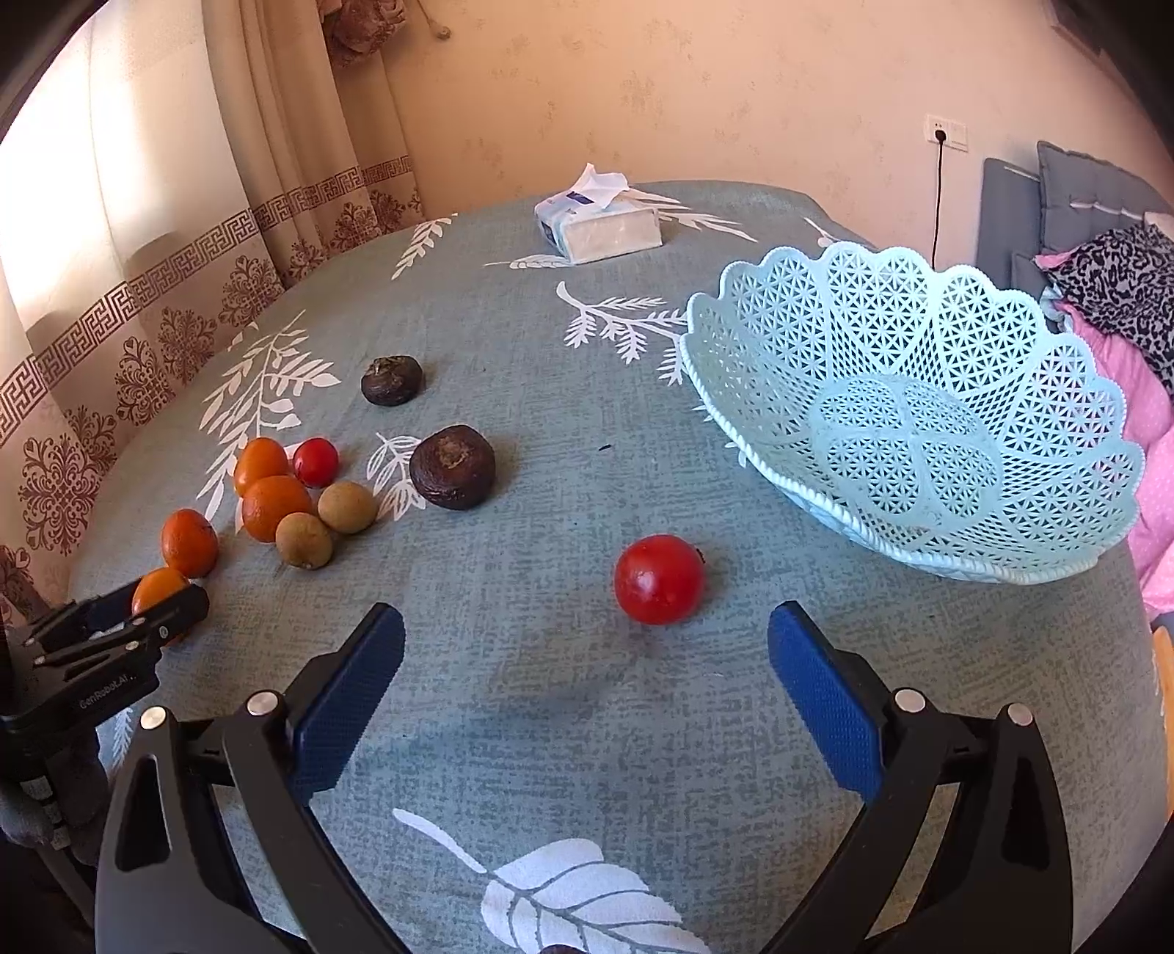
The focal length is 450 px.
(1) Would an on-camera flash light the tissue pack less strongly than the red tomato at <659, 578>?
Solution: yes
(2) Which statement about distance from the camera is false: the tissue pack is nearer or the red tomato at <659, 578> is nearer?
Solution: the tissue pack is nearer
